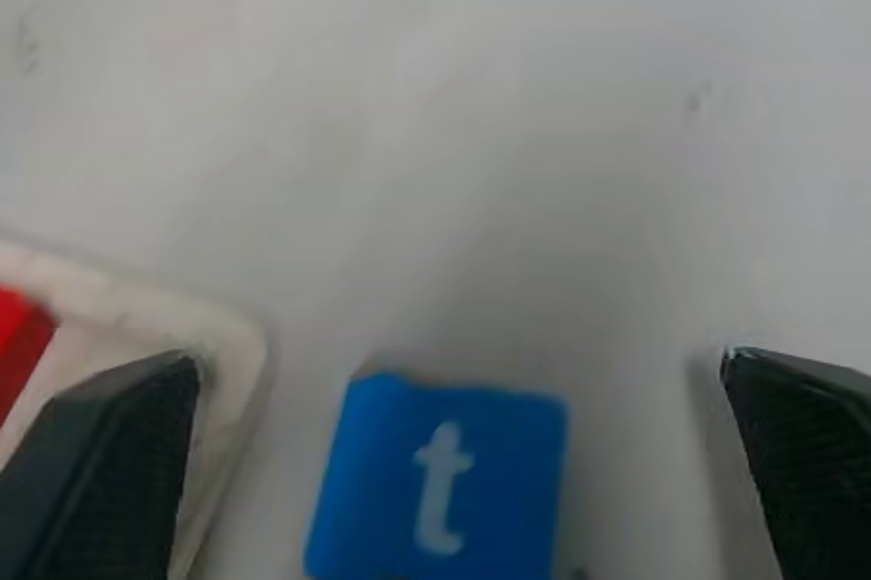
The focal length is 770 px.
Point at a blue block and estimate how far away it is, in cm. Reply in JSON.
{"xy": [437, 515], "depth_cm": 9.8}
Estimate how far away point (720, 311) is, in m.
0.123
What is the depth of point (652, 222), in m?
0.131
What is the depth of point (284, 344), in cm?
12.0
